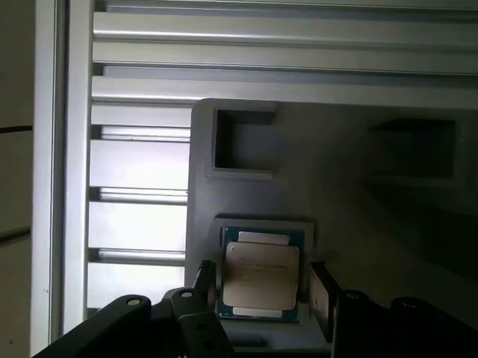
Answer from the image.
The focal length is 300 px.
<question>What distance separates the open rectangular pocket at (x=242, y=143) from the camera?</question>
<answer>Looks like 179 millimetres.</answer>
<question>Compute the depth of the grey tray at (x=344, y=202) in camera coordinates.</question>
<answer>Somewhere near 179 millimetres.</answer>
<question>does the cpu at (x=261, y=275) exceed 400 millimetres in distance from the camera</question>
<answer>nope</answer>
